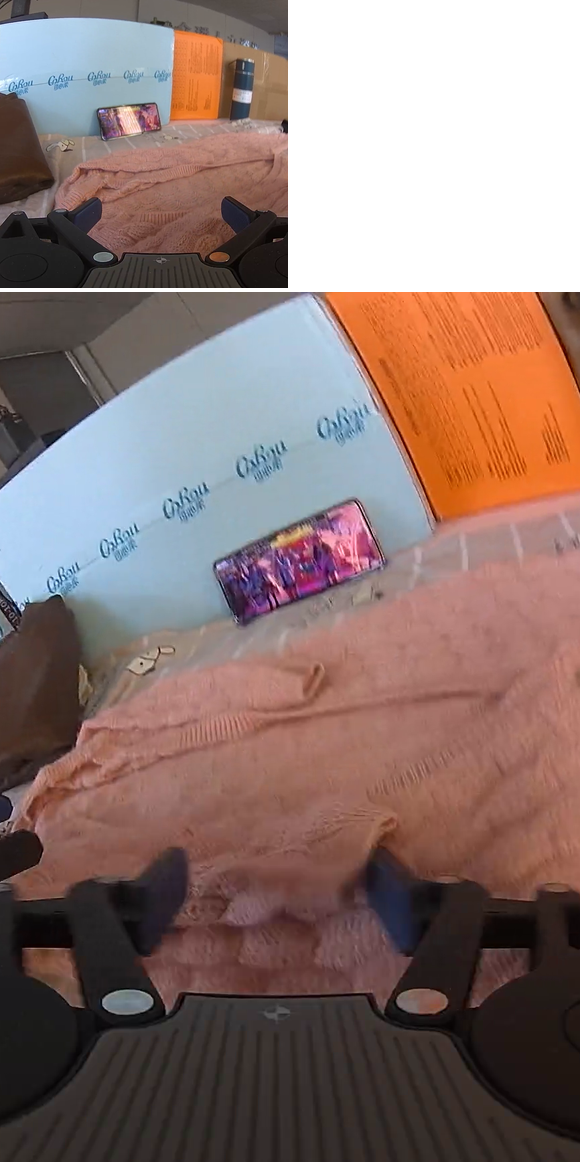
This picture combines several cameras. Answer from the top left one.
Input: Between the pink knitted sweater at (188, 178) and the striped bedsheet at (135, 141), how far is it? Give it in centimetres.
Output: 17.3 cm
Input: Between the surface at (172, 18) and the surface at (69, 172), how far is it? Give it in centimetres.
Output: 441.6 cm
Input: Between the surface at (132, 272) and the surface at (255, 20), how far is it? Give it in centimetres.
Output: 570.3 cm
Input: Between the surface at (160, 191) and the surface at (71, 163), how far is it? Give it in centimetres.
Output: 15.4 cm
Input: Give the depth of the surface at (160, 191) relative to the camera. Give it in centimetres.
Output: 23.4 cm
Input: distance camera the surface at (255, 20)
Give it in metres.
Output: 3.808 m
